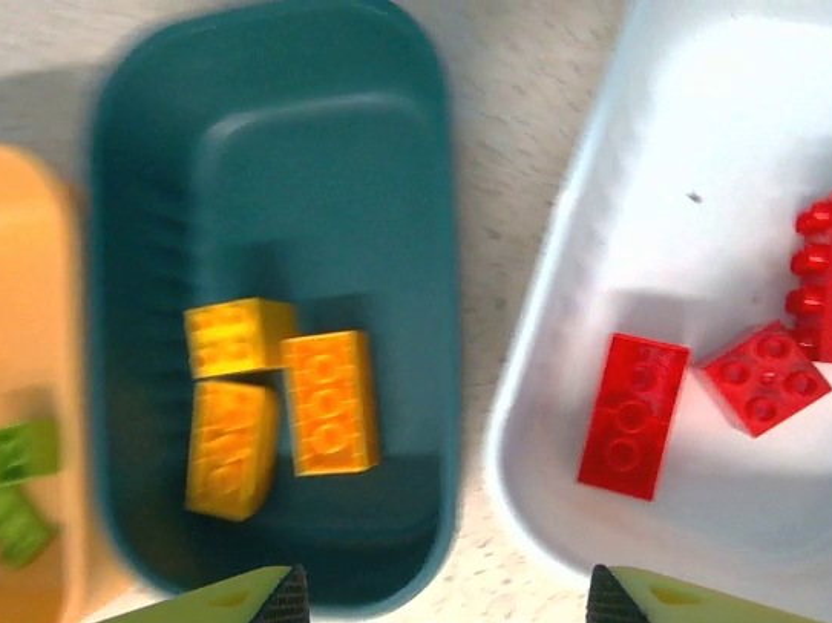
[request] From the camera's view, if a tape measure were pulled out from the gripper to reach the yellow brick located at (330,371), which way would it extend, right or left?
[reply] Left.
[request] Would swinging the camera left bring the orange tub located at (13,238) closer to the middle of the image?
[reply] Yes.
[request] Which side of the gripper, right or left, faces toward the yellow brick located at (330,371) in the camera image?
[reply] Left.
